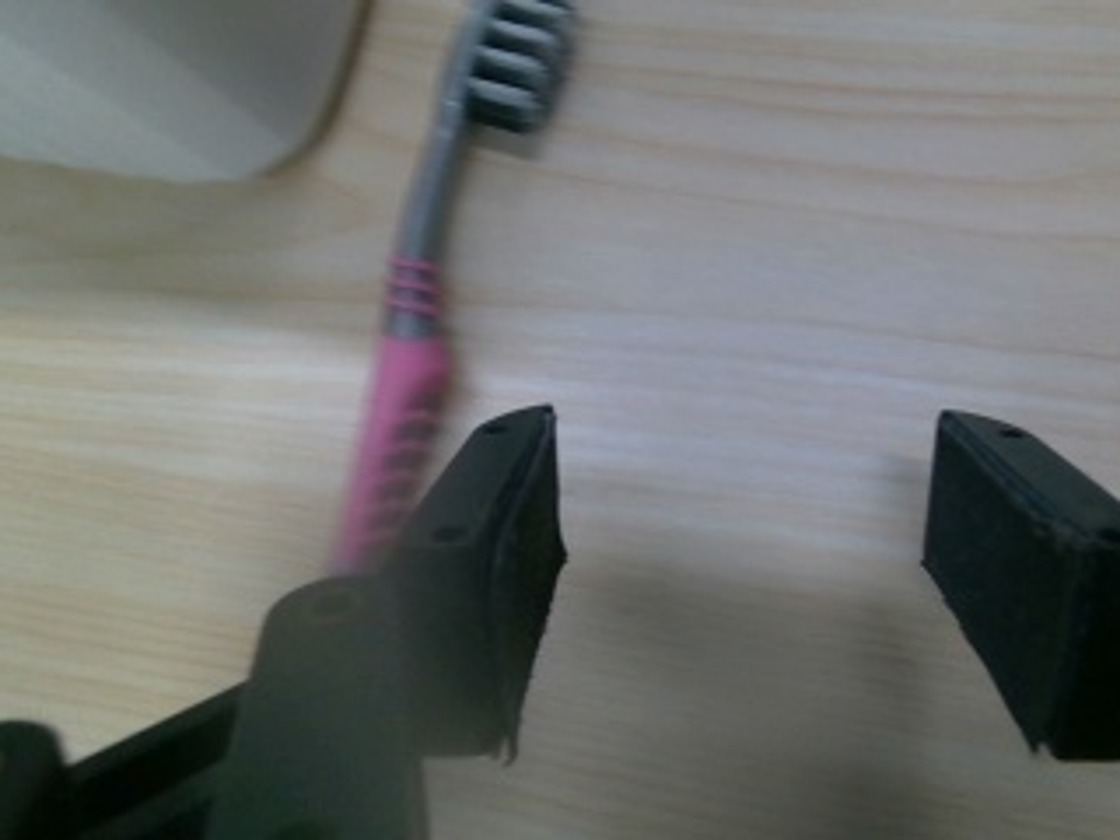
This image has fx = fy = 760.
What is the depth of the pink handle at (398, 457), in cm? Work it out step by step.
Actual size ≈ 1.1 cm
Endpoints: (361, 449), (426, 463)
Size in the image = sqrt((426 - 361)^2 + (463 - 449)^2) = 66 px
Distance from the camera = focal length * actual size / size in the image = 760 * 1.1 / 66 = 12.7 cm
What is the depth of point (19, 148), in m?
0.135
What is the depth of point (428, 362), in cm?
12.5
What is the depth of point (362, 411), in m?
0.132
